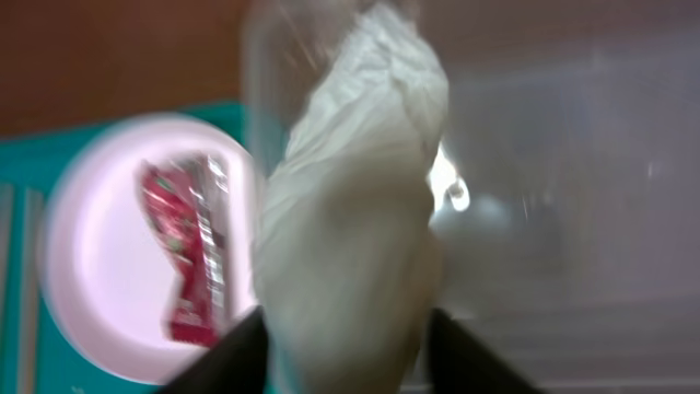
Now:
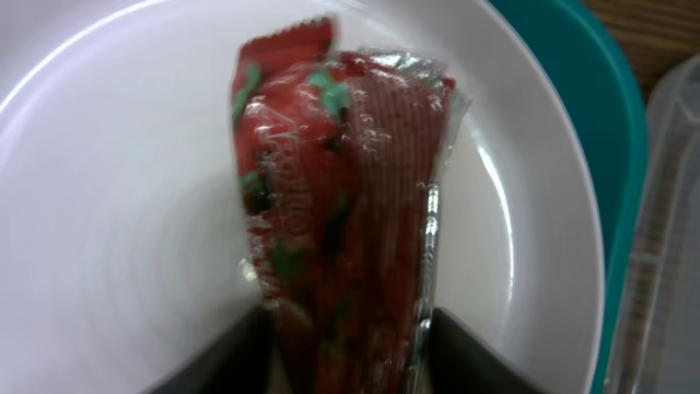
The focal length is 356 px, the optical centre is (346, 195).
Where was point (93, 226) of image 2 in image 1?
[128, 254]
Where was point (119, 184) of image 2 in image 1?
[131, 236]
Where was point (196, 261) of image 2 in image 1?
[163, 253]
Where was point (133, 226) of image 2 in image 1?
[140, 249]
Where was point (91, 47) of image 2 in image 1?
[106, 195]
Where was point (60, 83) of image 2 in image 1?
[102, 210]
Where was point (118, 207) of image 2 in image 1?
[133, 244]
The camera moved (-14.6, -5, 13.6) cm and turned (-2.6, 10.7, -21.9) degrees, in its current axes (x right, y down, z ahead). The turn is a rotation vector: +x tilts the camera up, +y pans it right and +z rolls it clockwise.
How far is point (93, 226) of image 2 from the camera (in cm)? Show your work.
Match in image 1: (128, 254)
Lens distortion: small
Without the rotation = (128, 254) rotated by (2.6, -10.7, 21.9) degrees = (21, 133)
Shift in y = 133 - 226 = -93 px
Pixels from centre = 133 - 195 = -62 px
Depth = (focal length · move down - pixels from centre · move ahead) / shift = (356 · (-5) - (-62) · 13.6) / (-93) = (-1780 - (-843.2)) / (-93) = -936.8 / (-93) = 10.1 cm
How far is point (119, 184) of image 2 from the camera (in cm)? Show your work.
Match in image 1: (131, 236)
Lens distortion: small
Without the rotation = (131, 236) rotated by (2.6, -10.7, 21.9) degrees = (32, 116)
Shift in x = 32 - 119 = -87 px
Pixels from centre = 32 - 346 = -314 px
Depth = (focal length · move right - pixels from centre · move ahead) / shift = (356 · (-14.6) - (-314) · 13.6) / (-87) = (-5197.6 - (-4270.4)) / (-87) = -927.2 / (-87) = 10.7 cm
